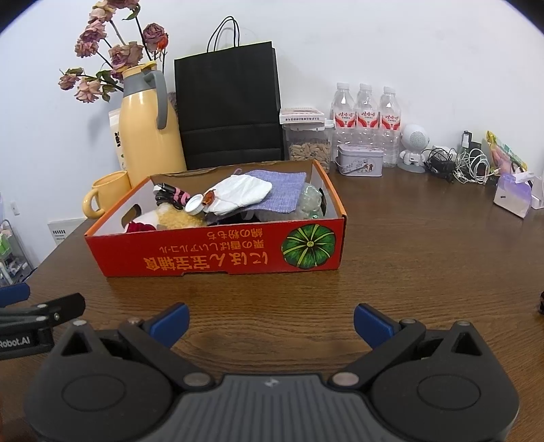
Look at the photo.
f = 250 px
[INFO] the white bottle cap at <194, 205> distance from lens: 316 mm.
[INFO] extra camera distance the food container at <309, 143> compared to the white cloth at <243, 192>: 242 mm.
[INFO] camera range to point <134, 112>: 412 mm.
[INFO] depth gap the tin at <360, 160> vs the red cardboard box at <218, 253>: 264 mm.
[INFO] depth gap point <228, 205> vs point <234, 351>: 84 mm.
